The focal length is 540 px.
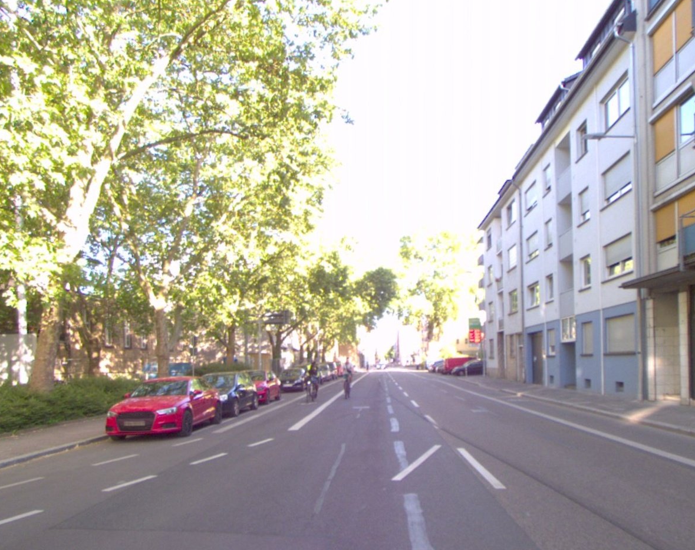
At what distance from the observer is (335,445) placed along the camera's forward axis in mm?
10538

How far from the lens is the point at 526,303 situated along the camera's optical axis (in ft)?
104

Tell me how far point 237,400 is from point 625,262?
14476 millimetres

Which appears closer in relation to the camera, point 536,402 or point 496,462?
point 496,462

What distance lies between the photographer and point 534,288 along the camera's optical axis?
31.5m

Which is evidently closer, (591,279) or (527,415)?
(527,415)

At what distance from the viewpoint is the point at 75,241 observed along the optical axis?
1578 centimetres

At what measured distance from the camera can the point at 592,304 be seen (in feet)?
70.6

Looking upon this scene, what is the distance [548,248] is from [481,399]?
1012 centimetres

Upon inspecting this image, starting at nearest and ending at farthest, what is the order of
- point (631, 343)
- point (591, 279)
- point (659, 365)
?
point (659, 365)
point (631, 343)
point (591, 279)

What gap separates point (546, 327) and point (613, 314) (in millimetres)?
8274

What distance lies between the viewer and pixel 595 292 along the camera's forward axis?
21209 millimetres

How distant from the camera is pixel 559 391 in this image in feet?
77.0

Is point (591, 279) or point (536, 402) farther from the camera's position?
point (591, 279)

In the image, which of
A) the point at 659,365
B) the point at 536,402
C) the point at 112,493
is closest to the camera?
the point at 112,493

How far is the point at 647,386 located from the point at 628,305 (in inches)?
119

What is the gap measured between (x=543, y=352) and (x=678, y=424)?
1746 centimetres

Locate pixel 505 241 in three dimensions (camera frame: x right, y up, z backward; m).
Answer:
(11.14, 2.07, -37.44)

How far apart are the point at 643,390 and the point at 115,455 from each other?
50.5 ft

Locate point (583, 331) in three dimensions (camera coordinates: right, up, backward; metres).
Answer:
(10.31, -2.51, -22.53)

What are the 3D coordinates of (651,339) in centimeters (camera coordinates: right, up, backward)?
(978, -206, -1654)

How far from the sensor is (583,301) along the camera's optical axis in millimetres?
22508

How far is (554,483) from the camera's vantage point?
6.76 metres
